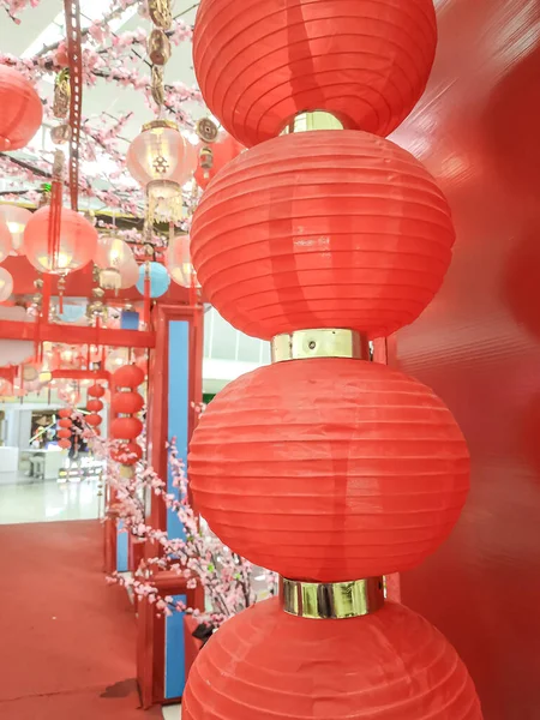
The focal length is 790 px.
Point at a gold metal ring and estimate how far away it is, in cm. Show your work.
Pixel: (333, 598)
Endpoints: (282, 599), (383, 597)
Size in pixels = √((383 − 282)² + (599 − 597)²) = 101 px
True size ≈ 11.0 cm
Depth = focal length × true size ÷ size in pixels = 790 × 11.0 ÷ 101 = 86.0 cm
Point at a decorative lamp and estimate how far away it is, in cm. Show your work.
Pixel: (329, 667)
Endpoints: (192, 667), (466, 670)
Size in pixels = √((466 − 192)² + (670 − 667)²) = 274 px
True size ≈ 28.1 cm
Depth = focal length × true size ÷ size in pixels = 790 × 28.1 ÷ 274 = 81.0 cm
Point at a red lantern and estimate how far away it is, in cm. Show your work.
Pixel: (334, 471)
Endpoints: (190, 459), (468, 480)
Size in pixels = √((468 − 190)² + (480 − 459)²) = 279 px
True size ≈ 28.7 cm
Depth = focal length × true size ÷ size in pixels = 790 × 28.7 ÷ 279 = 81.3 cm
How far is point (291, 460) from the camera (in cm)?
79.3
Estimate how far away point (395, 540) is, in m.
0.80
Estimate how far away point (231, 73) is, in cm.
95.2
